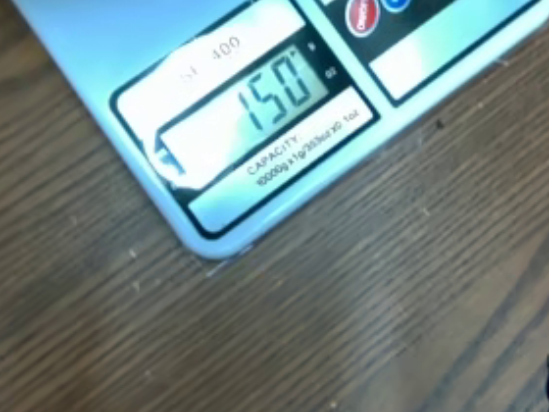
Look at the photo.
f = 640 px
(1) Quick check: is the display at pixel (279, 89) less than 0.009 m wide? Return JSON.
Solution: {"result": false}
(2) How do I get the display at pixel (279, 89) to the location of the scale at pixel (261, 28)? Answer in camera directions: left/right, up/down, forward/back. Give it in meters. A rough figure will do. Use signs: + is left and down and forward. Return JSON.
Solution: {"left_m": 0.01, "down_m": -0.02, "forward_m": 0.00}
